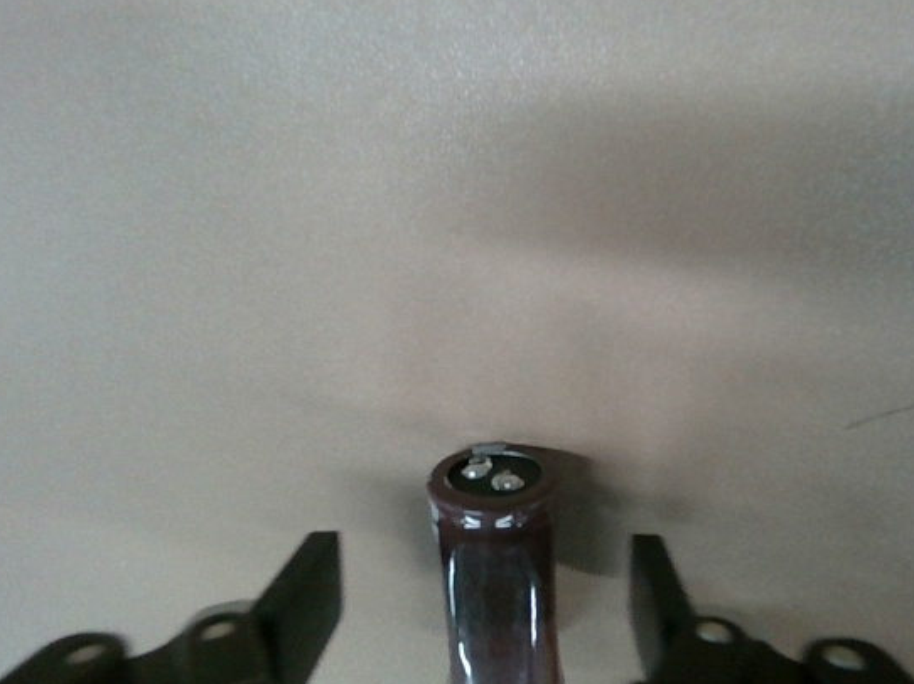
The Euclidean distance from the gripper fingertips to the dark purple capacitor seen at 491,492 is 4 cm.
